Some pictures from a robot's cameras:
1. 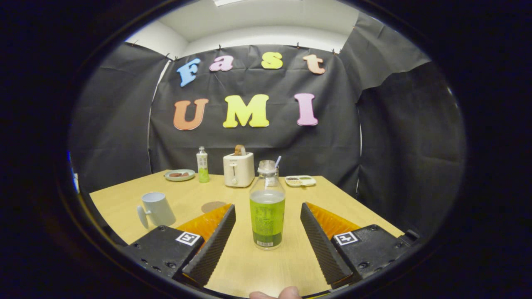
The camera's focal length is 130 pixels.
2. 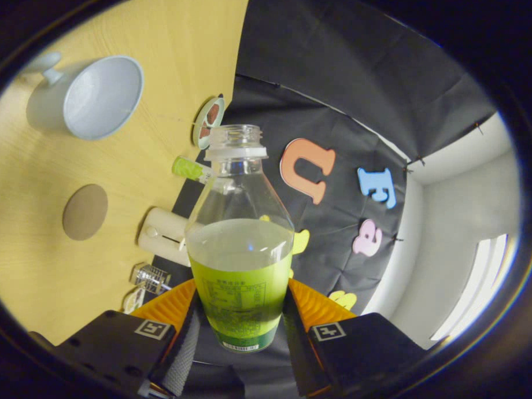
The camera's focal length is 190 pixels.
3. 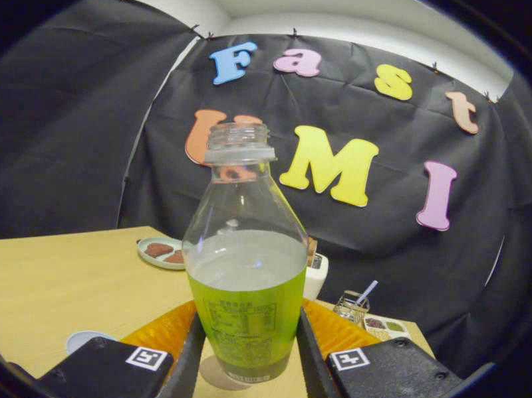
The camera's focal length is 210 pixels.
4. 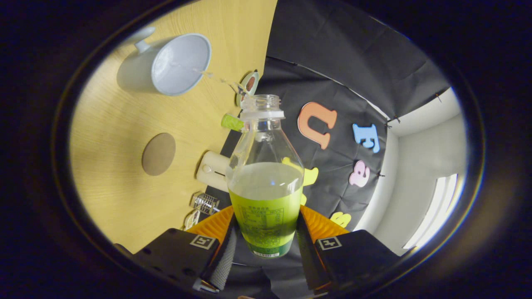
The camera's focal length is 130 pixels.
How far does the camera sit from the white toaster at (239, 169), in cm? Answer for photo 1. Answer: The image puts the white toaster at (239, 169) at a depth of 61.4 centimeters.
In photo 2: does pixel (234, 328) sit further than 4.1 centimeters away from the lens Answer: yes
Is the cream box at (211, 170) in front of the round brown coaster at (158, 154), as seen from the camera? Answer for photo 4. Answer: no
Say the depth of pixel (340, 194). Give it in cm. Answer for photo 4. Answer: Pixel (340, 194) has a depth from the camera of 88.0 centimeters.
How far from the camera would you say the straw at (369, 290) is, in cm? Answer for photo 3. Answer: Seen from the camera, the straw at (369, 290) lies at a depth of 47.8 centimeters.
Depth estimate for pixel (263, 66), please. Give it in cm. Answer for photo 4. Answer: The camera is separated from pixel (263, 66) by 69.6 centimeters.
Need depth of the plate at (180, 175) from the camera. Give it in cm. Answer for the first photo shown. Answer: From where the picture was taken, the plate at (180, 175) is about 69.2 centimeters away.
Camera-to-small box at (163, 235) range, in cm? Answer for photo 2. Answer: The small box at (163, 235) appears at a camera distance of 43.0 centimeters.
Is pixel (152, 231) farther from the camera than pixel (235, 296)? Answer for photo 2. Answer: yes
